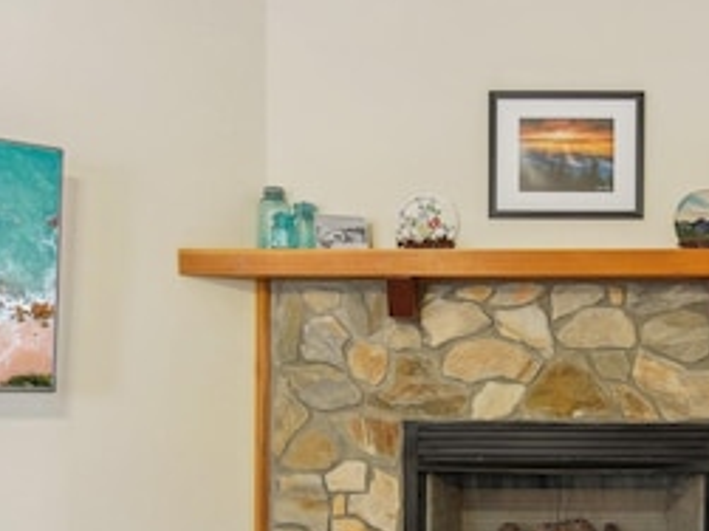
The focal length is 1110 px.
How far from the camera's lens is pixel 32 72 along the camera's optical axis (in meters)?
3.34

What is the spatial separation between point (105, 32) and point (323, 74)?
26.3 inches

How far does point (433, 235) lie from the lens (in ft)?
11.4

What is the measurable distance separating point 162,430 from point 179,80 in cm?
107

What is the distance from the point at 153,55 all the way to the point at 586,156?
1.36 metres

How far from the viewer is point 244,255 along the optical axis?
349cm

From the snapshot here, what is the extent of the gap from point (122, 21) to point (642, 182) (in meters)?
1.65

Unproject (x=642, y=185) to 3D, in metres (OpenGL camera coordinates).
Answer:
(0.92, 0.26, -3.48)

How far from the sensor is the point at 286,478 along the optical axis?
3.62 metres

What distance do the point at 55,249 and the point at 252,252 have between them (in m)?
0.55

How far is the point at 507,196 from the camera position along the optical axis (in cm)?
355

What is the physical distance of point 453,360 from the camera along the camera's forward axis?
3.52 m

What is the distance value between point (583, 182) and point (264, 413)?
1.27 meters

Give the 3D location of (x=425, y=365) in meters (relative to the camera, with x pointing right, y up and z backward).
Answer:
(0.23, -0.32, -3.53)

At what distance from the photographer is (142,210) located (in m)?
3.51

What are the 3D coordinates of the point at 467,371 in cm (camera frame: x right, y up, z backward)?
(36, -34, -350)

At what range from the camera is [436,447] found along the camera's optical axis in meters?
3.51

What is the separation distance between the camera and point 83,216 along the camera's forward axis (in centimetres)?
341
